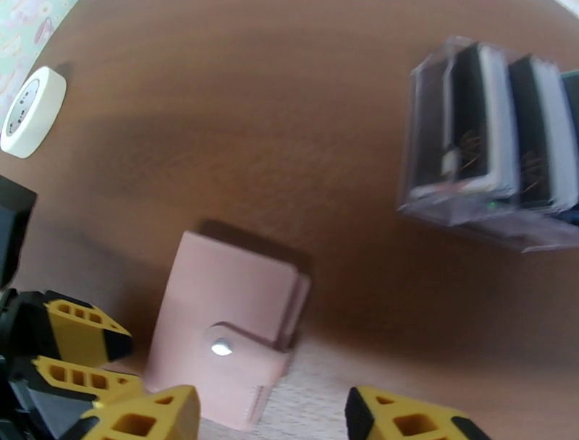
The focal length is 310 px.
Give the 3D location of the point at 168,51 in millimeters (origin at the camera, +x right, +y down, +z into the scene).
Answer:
(-104, -167, 216)

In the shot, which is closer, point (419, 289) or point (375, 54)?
point (419, 289)

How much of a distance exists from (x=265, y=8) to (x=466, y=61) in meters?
0.173

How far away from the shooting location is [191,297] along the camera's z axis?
174 millimetres

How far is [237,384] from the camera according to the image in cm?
16.2

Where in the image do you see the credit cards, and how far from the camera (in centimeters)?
(499, 138), 10.7 centimeters

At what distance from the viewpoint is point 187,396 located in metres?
0.075

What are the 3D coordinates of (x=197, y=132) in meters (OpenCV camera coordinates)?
(-0.061, -0.074, 0.197)

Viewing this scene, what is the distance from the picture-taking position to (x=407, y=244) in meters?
0.162

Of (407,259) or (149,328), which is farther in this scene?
(149,328)

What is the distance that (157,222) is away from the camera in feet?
0.640

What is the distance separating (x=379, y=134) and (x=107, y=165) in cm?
20.7

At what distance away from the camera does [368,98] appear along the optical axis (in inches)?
6.90

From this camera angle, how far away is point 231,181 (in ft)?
0.614

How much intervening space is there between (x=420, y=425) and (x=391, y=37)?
0.768 feet

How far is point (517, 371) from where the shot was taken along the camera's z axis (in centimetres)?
13.6

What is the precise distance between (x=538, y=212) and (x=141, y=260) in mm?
237

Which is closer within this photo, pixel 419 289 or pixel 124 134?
pixel 419 289
